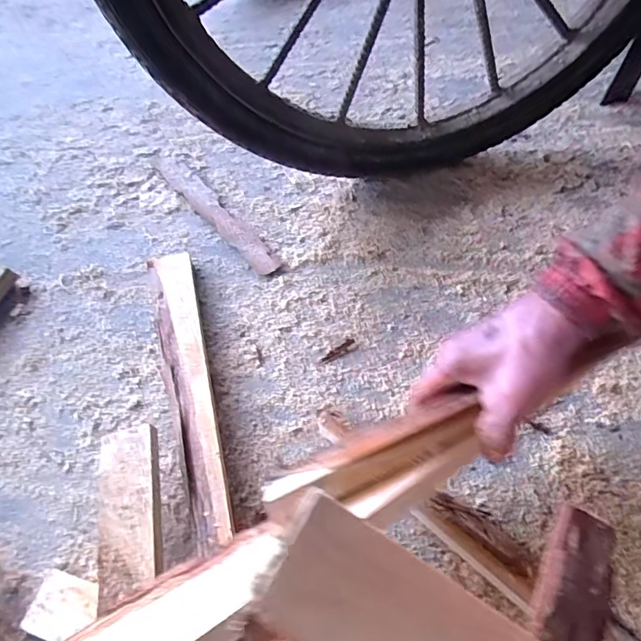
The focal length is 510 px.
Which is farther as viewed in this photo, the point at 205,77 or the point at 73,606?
the point at 205,77

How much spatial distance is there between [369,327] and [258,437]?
169 mm

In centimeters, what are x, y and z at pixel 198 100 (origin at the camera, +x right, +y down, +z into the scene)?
(-13.2, -23.8, 54.6)

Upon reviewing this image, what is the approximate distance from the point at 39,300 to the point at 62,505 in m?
0.26

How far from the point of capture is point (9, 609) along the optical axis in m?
0.39

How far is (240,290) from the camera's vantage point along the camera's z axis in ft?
1.95

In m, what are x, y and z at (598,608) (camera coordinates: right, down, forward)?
(0.126, 0.130, 0.229)

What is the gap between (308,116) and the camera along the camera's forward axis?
1.974 ft

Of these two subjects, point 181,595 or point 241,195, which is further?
point 241,195

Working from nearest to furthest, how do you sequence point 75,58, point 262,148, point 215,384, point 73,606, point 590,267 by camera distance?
point 590,267
point 73,606
point 215,384
point 262,148
point 75,58

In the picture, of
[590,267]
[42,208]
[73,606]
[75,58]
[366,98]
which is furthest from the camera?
[75,58]

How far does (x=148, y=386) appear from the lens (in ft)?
1.70

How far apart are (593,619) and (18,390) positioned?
532mm

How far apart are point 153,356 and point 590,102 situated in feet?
2.38

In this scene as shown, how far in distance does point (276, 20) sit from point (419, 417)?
91.6 cm

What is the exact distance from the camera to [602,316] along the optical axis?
1.042 ft

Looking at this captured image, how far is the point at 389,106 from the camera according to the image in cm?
80.1

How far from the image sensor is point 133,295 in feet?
1.96

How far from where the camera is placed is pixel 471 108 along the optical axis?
25.56 inches

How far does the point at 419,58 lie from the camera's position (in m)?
0.60

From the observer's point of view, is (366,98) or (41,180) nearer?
(41,180)

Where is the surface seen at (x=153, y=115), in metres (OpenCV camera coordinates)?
(-0.272, -0.334, 0.825)

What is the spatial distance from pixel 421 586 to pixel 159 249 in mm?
545
